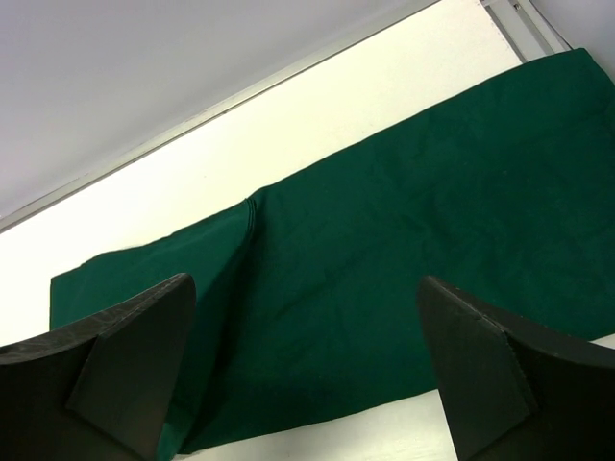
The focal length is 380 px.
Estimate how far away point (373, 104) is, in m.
0.496
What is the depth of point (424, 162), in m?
0.444
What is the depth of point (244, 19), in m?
0.507
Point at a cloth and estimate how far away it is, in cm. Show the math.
Location: (485, 192)
Edge pixels: (314, 165), (417, 393)
Size in the image = √((417 - 314)² + (393 - 165)²) = 250 px
Actual size ≈ 29.2 cm
Distance from the camera = focal length · actual size / size in the image = 380 · 29.2 / 250 = 44.4 cm
